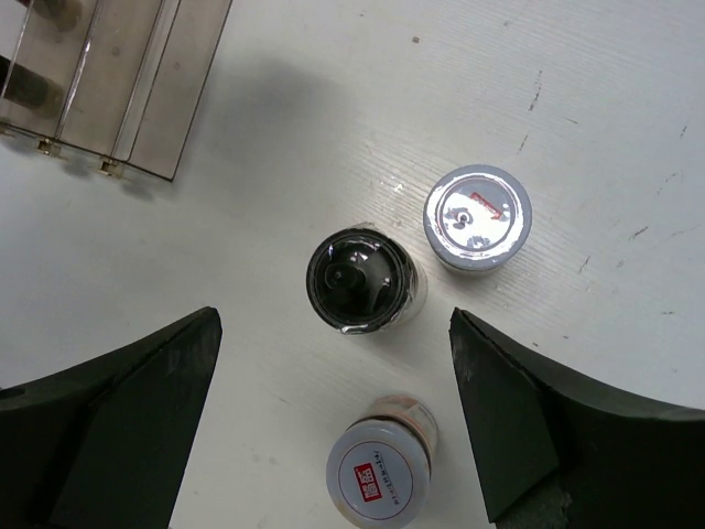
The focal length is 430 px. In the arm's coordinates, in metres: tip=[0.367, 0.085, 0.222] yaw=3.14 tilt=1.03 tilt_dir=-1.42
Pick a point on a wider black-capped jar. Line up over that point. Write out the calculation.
Wider black-capped jar: at (366, 285)
Where the gripper would land: (382, 321)
Error right in the image ≈ -0.009 m
Error up in the image ≈ 0.020 m
Image right, in the arm's axes = (cos(yaw), sin(yaw)) = (cos(3.14), sin(3.14)) = (-1.000, 0.002)
Image up, in the arm's axes = (-sin(yaw), cos(yaw)) = (-0.002, -1.000)
Move = error right × image right + error up × image up = -0.009 × (-1.000, 0.002) + 0.020 × (-0.002, -1.000) = (0.009, -0.020) m
Target = tip + move = (0.367, 0.085) + (0.009, -0.020) = (0.376, 0.065) m
Length of the move = √(0.009² + (-0.020)²) = 0.022 m
Lined up already (within 0.02 m)? 0.022 ≥ 0.02, so no
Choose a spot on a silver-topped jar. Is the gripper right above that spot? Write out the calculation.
Silver-topped jar: at (478, 206)
Where the gripper would land: (382, 321)
Error right in the image ≈ 0.054 m
Error up in the image ≈ 0.066 m
Image right, in the arm's axes = (cos(yaw), sin(yaw)) = (cos(3.14), sin(3.14)) = (-1.000, 0.002)
Image up, in the arm's axes = (-sin(yaw), cos(yaw)) = (-0.002, -1.000)
Move = error right × image right + error up × image up = 0.054 × (-1.000, 0.002) + 0.066 × (-0.002, -1.000) = (-0.054, -0.066) m
Target = tip + move = (0.367, 0.085) + (-0.054, -0.066) = (0.313, 0.019) m
Length of the move = √((-0.054)² + (-0.066)²) = 0.085 m
Lined up (within 0.02 m)? 0.085 ≥ 0.02, so no
